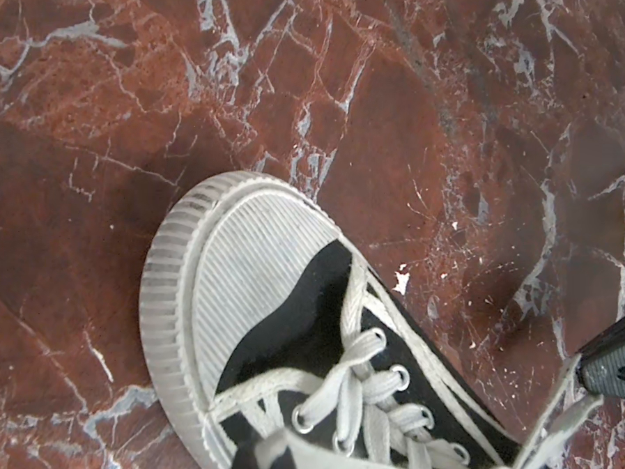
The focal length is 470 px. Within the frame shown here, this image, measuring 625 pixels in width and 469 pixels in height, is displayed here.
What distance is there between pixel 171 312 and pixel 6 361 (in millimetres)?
61

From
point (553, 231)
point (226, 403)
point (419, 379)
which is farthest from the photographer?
point (553, 231)

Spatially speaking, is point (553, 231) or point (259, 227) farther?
point (553, 231)

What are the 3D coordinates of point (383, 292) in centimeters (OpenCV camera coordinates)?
(2.7, 2.1, 18.9)

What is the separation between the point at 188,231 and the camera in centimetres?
16.0

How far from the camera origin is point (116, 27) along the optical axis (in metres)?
0.192

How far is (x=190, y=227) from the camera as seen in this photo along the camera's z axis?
0.160 m

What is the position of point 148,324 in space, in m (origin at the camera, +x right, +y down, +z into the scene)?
(-0.058, 0.029, 0.163)

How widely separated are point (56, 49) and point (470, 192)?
0.231 m

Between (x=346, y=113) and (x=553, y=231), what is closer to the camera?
(x=346, y=113)

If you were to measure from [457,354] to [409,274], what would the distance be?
0.048 meters

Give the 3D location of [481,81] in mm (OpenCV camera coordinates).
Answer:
(107, -94, 312)

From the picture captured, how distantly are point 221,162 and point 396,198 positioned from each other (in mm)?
100

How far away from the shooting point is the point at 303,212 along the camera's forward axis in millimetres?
181

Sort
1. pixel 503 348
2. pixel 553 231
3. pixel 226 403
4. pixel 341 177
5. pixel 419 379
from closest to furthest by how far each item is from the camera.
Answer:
pixel 226 403, pixel 419 379, pixel 341 177, pixel 503 348, pixel 553 231

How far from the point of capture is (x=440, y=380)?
189mm

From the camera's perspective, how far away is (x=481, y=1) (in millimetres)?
326

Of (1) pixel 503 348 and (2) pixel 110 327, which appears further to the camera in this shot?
(1) pixel 503 348

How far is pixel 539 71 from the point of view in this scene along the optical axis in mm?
346

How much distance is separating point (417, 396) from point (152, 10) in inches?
7.43

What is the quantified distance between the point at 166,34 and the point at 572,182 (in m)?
0.285

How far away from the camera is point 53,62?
0.177 m

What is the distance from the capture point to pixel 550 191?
0.327m
